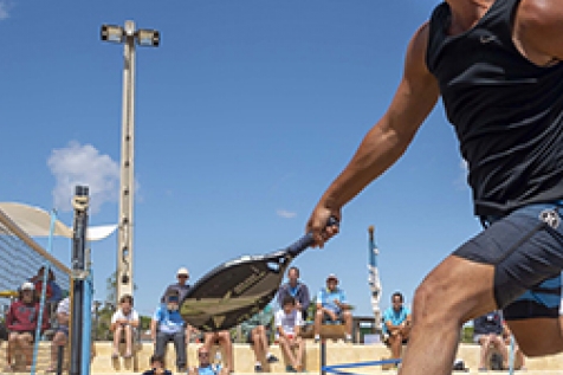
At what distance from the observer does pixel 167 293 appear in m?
12.4

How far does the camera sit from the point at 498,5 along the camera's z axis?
2503 millimetres

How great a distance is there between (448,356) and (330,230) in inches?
41.3

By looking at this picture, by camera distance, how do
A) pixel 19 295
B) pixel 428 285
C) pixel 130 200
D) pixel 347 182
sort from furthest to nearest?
pixel 130 200, pixel 19 295, pixel 347 182, pixel 428 285

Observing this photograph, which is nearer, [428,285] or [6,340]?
[428,285]

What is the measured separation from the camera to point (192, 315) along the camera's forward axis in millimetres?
3188

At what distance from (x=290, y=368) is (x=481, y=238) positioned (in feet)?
34.1

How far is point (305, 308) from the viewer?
1326cm

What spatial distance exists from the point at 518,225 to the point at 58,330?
9.63 m

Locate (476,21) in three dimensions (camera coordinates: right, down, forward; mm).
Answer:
(629, -536, 2603)

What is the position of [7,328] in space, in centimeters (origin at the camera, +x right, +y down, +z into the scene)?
(-322, 168, 1010)

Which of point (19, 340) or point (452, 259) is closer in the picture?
point (452, 259)

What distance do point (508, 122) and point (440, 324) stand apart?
2.42 ft

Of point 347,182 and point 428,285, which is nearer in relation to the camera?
point 428,285

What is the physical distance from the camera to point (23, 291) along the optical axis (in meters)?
10.1

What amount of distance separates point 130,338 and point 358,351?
3.56 meters

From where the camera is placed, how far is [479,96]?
8.51 ft

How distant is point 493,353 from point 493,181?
1125 centimetres

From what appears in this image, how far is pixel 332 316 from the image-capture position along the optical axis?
13.1 metres

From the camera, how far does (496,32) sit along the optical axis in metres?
2.51

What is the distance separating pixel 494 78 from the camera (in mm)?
2531

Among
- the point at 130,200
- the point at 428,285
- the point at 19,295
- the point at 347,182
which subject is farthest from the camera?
the point at 130,200

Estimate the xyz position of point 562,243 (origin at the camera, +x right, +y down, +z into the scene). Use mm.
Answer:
(870, 171, 2446)
